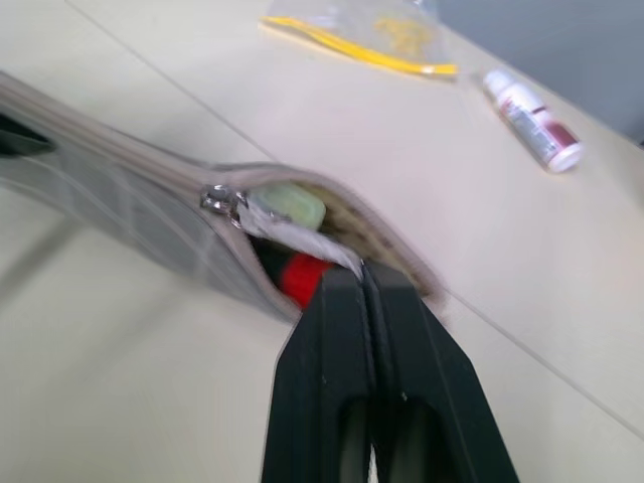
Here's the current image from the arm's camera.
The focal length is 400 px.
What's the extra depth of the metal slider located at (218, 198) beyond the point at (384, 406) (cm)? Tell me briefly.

Approximately 4.3 cm.

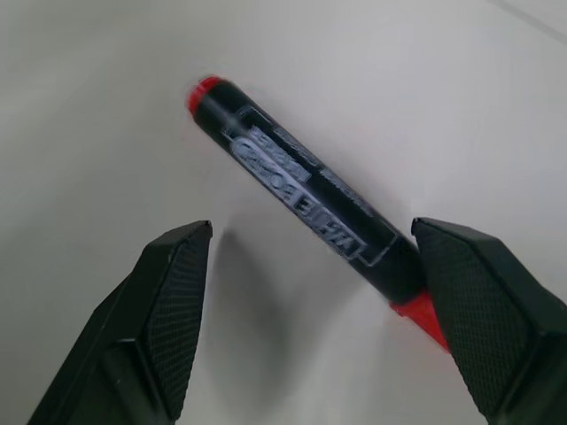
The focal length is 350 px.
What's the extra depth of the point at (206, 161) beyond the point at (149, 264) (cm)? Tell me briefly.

Approximately 6.0 cm.

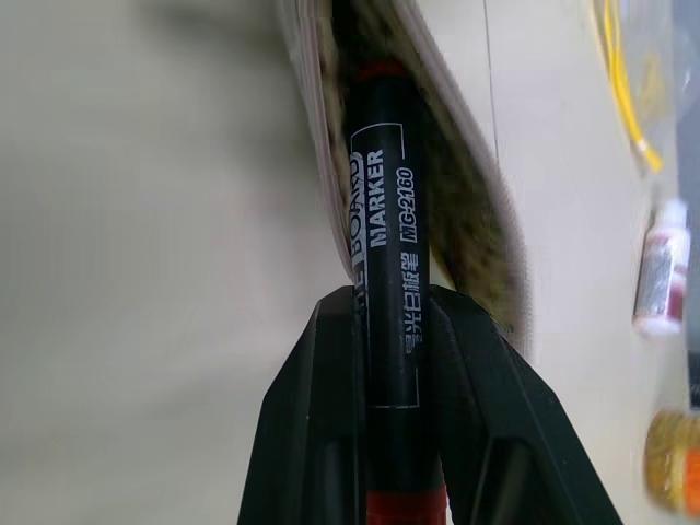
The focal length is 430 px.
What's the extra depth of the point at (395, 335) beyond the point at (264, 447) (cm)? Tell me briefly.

Approximately 2.5 cm.

